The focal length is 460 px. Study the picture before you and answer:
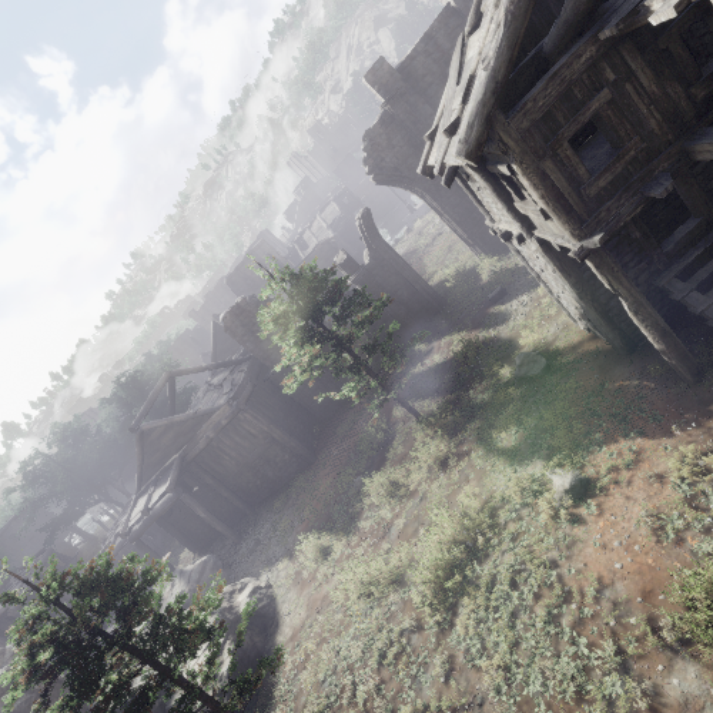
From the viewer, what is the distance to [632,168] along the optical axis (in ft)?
29.5

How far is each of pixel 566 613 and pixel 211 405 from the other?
18.5m

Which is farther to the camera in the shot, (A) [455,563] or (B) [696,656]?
(A) [455,563]

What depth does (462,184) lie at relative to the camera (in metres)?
13.5

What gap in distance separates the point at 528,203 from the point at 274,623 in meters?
15.7

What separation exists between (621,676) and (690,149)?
30.8 ft

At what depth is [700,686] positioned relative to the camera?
23.1ft

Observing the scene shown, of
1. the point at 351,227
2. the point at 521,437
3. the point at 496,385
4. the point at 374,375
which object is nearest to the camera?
the point at 521,437

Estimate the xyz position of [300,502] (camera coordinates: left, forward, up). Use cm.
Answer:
(269, 2160, -683)

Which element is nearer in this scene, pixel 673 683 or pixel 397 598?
pixel 673 683

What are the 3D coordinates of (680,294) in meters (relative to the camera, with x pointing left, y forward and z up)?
(-8.05, 11.53, 1.56)

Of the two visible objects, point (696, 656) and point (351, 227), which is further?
point (351, 227)

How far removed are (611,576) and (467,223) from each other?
1935 centimetres

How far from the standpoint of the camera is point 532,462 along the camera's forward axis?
12.6 meters

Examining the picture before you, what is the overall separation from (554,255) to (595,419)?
14.4 feet

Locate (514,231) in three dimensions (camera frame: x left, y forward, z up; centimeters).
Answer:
(-438, 1277, 351)

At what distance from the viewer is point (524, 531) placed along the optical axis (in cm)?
1129

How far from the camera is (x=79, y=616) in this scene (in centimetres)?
940

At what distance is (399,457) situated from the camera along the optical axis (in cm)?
1800

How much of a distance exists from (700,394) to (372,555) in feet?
31.7

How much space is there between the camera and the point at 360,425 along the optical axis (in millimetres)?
22977

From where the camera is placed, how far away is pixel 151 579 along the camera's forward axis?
10.6m

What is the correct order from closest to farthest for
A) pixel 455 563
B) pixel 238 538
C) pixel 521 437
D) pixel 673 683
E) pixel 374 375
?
pixel 673 683, pixel 455 563, pixel 521 437, pixel 374 375, pixel 238 538
